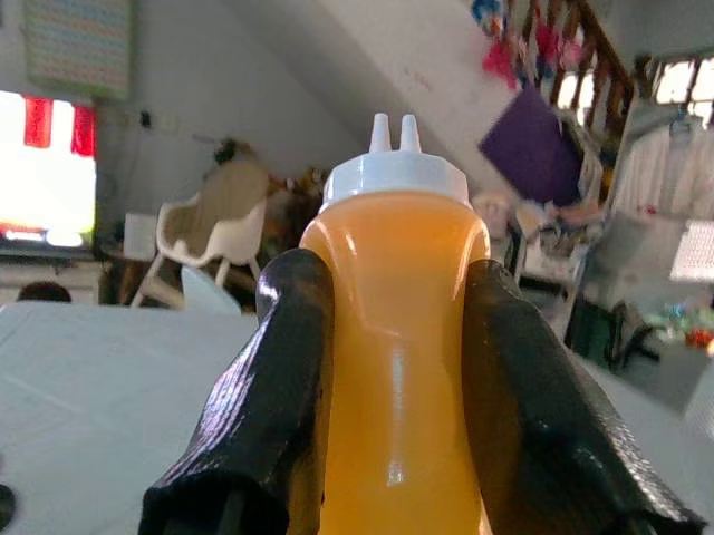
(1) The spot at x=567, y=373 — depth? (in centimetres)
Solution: Close to 6.4 centimetres.
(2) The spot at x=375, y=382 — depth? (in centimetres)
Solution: Close to 8.5 centimetres.
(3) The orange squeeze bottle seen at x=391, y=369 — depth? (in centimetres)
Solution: Close to 8.5 centimetres.
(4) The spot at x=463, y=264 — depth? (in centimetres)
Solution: Close to 9.3 centimetres.
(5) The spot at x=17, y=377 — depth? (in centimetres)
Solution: Close to 43.7 centimetres.
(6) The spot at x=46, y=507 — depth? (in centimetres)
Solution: Close to 28.3 centimetres.
